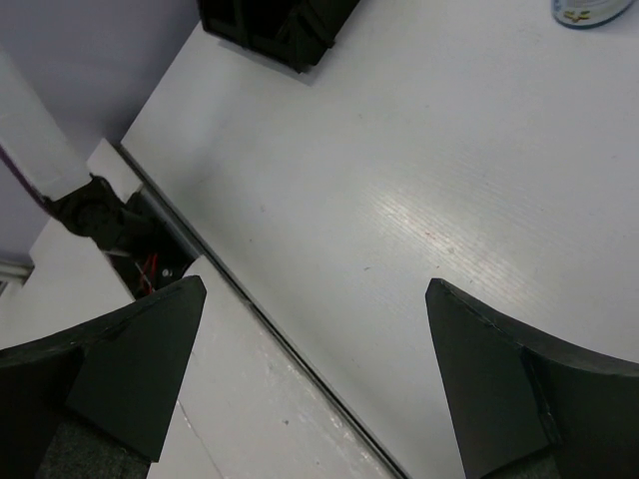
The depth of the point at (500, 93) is 368 mm.
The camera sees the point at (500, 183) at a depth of 344 mm.
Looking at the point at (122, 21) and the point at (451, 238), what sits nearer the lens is the point at (451, 238).
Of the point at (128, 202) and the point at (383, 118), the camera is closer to the point at (383, 118).
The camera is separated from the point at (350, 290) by 389 mm.
